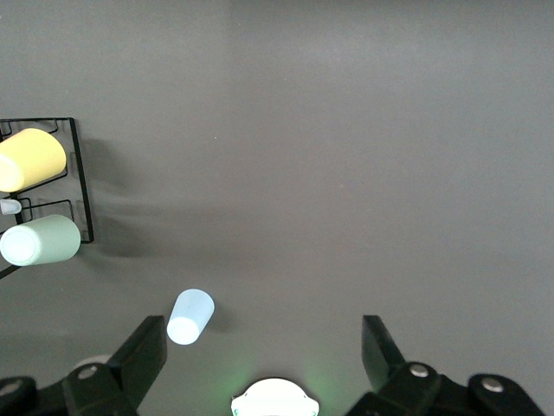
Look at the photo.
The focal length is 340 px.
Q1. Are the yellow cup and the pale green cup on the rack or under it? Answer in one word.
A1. On

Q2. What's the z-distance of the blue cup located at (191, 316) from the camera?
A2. 58.6 centimeters

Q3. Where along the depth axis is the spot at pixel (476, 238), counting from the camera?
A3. 61.4 centimeters

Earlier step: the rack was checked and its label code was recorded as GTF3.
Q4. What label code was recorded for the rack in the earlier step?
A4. The recorded label code was GTF3.

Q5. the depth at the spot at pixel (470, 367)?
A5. 69.9 centimeters

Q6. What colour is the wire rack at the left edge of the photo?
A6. The wire rack is black.

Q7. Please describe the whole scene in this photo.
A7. A plain grey surface fills most of the view, with a dark wire rack at the left edge holding a yellow cup and a pale green one. A light blue cup lies on its side away from the rack. Dark gripper parts and a bright white rounded object show along the bottom edge.

